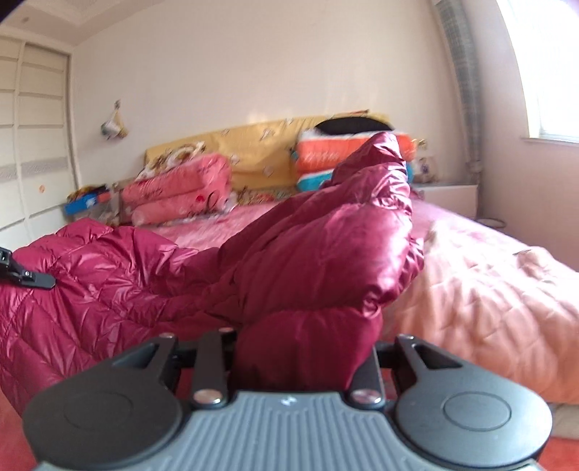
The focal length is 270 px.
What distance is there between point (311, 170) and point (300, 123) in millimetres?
589

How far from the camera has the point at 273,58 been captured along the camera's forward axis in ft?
5.22

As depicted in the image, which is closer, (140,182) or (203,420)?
(203,420)

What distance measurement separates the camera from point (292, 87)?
5.522 ft

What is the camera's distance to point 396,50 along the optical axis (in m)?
1.53

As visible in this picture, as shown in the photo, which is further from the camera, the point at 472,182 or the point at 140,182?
the point at 472,182

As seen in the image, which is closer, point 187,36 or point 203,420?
point 203,420

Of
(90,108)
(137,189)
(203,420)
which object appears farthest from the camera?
(90,108)

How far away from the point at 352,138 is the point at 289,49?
3.194 ft

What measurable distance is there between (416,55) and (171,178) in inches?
80.09

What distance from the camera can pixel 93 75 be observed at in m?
1.48

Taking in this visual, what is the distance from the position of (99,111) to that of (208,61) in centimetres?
104.6

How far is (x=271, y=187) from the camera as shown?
175.3 cm

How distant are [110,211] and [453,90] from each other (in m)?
2.97

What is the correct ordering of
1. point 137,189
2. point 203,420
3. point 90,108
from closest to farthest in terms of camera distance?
point 203,420
point 137,189
point 90,108

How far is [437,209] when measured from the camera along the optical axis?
3.281 feet

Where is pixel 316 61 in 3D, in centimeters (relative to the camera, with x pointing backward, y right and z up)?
(-160.5, 18.2, 141.5)

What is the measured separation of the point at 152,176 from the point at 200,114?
27.88 inches

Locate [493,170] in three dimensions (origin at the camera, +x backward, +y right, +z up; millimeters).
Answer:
(-1479, 1478, 612)

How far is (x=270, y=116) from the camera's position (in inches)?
69.28

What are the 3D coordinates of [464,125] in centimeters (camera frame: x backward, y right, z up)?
(-154.9, 130.9, 97.0)

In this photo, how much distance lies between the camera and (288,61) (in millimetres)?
1601

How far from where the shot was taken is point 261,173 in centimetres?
178.8
